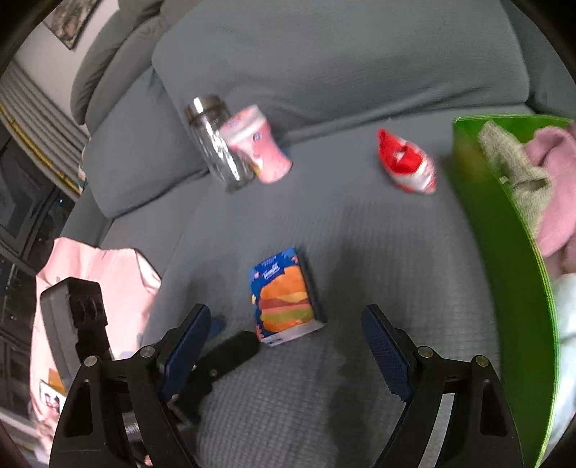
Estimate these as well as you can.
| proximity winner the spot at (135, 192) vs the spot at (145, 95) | spot at (145, 95) |
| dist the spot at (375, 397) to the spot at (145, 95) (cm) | 63.3 |
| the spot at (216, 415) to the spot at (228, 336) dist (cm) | 8.9 |
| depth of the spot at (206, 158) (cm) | 33.0 |
